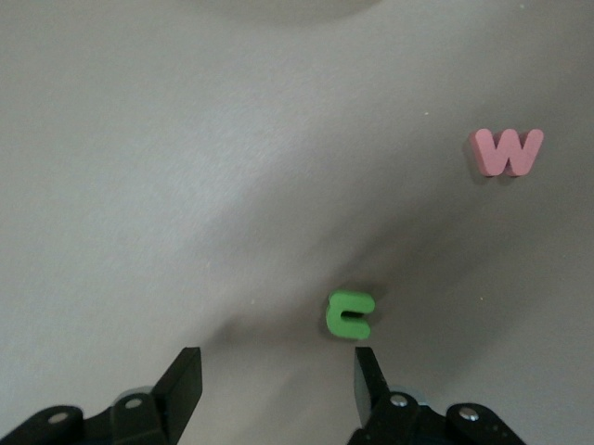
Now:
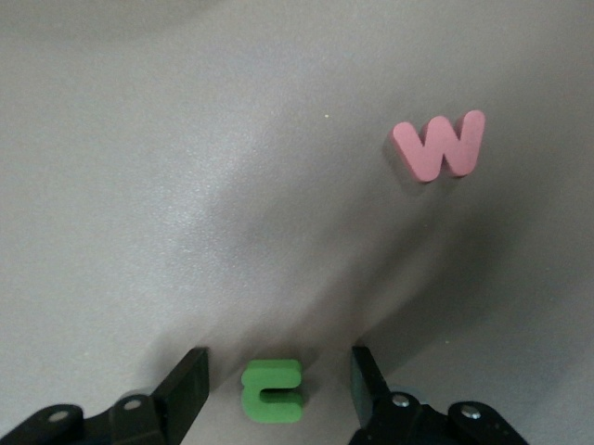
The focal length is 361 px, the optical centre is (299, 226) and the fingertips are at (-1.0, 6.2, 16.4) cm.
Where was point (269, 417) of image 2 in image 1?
[345, 332]
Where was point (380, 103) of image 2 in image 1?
[468, 110]
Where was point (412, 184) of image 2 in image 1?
[480, 175]
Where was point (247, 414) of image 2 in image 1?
[329, 328]
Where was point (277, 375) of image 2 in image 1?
[356, 301]
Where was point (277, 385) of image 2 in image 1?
[355, 308]
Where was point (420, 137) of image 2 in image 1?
[494, 142]
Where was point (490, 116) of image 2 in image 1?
[547, 135]
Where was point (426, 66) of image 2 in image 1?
[507, 88]
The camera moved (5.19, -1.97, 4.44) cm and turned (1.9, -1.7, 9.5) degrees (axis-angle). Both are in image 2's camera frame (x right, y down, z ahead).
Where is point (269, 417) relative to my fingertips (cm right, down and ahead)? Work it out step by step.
In image 1: (345, 332)
Lens distortion: small
Corrected for the turn = (345, 332) rotated by (-1.9, 1.7, -9.5) degrees = (375, 336)
Disparity in x = 375 - 269 = 106 px
Pixels from centre = 375 - 299 = 76 px
Depth = (focal length · move right - pixels from centre · move ahead) / disparity = (361 · 5.19 - 76 · 4.44) / 106 = (1873.59 - 337.44) / 106 = 1536.15 / 106 = 14.5 cm
Right of the camera = (x - centre x) · depth / focal length = (269 - 299) · 14.5 / 361 = -1.2 cm
Down from the camera = (y - centre y) · depth / focal length = (417 - 226) · 14.5 / 361 = 7.7 cm
Offset = (right, down, depth) - fingertips = (-1.2, 7.7, 14.5) - (-1.0, 6.2, 16.4) = (-0.2, 1.5, -1.9) cm
If I closed now, would that point be between the fingertips? maybe
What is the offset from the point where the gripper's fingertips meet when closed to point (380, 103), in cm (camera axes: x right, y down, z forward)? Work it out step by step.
In image 1: (468, 110)
Lens distortion: small
Corrected for the turn = (468, 110) rotated by (-1.9, 1.7, -9.5) degrees = (459, 94)
Disparity in x = 459 - 380 = 79 px
Pixels from centre = 459 - 299 = 160 px
Depth = (focal length · move right - pixels from centre · move ahead) / disparity = (361 · 5.19 - 160 · 4.44) / 79 = (1873.59 - 710.4) / 79 = 1163.19 / 79 = 14.7 cm
Right of the camera = (x - centre x) · depth / focal length = (380 - 299) · 14.7 / 361 = 3.3 cm
Down from the camera = (y - centre y) · depth / focal length = (103 - 226) · 14.7 / 361 = -5.0 cm
Offset = (right, down, depth) - fingertips = (3.3, -5.0, 14.7) - (-1.0, 6.2, 16.4) = (4.3, -11.2, -1.7) cm
If I closed now, would that point be between the fingertips? no
